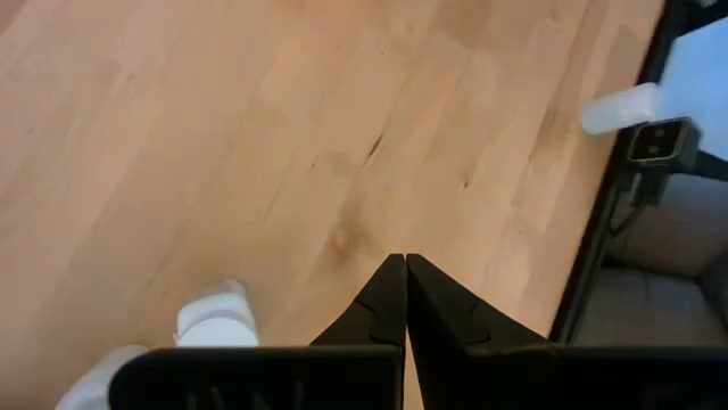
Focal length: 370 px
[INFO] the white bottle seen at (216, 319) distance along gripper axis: 5.4 cm
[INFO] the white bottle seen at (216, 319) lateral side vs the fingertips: Left
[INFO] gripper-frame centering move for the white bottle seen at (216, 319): Left 8.4 cm and down 5.7 cm
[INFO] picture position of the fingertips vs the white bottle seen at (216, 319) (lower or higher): Higher
